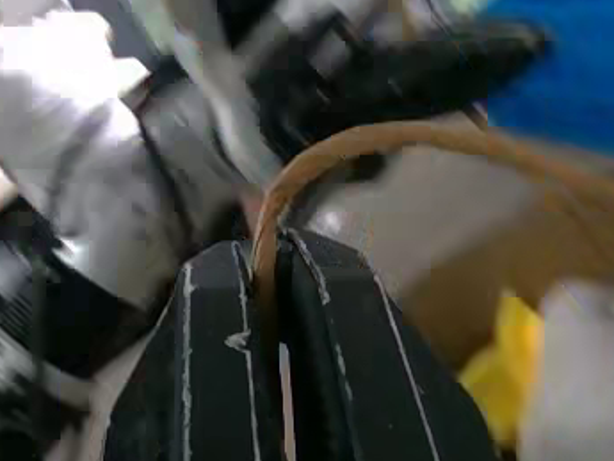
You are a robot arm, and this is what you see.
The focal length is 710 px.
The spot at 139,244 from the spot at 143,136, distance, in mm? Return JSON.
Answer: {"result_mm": 49}
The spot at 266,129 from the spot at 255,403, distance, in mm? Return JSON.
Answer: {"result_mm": 189}
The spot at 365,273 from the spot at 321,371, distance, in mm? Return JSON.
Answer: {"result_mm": 16}
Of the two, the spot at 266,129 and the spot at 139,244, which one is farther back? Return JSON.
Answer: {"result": "spot at 139,244"}
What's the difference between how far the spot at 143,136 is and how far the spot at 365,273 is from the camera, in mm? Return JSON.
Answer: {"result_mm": 222}
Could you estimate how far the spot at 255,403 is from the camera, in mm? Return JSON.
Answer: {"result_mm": 65}
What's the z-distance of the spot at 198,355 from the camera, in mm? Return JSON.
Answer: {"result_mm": 69}
